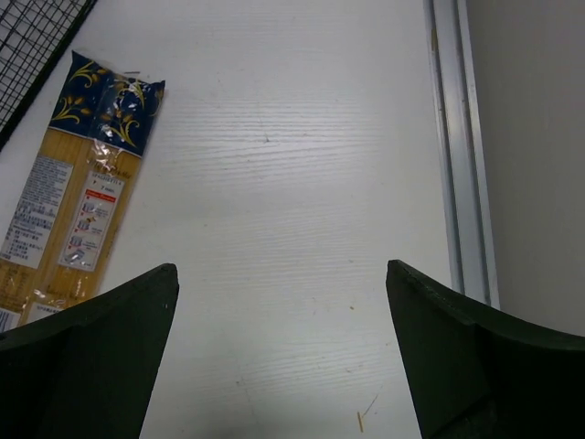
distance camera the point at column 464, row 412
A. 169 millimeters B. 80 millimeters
B
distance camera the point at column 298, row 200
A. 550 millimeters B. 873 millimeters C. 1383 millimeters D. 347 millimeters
D
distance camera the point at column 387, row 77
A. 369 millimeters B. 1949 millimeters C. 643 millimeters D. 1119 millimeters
A
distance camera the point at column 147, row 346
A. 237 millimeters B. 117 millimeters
B
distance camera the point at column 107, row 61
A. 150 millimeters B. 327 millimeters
B
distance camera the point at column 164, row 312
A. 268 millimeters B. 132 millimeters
B
